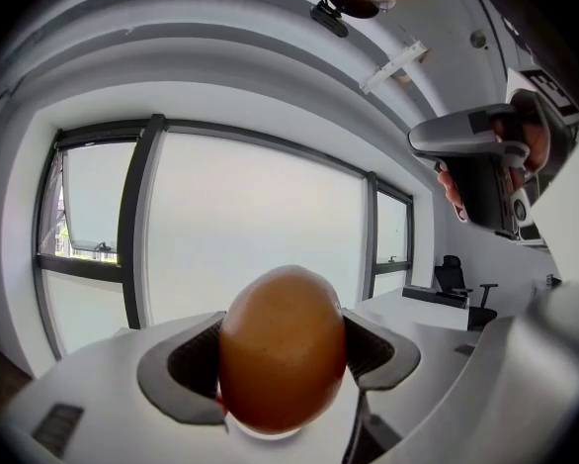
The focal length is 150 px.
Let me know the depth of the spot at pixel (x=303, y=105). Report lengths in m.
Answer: Approximately 0.628 m.
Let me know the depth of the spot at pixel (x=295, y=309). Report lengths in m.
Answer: Approximately 0.068 m.
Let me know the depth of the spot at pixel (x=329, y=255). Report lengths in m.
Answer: Approximately 1.089 m.
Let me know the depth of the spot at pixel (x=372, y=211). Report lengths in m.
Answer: Approximately 1.189 m.
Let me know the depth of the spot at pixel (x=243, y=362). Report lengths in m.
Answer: Approximately 0.056 m.
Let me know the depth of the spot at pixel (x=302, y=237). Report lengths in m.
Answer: Approximately 0.994 m.
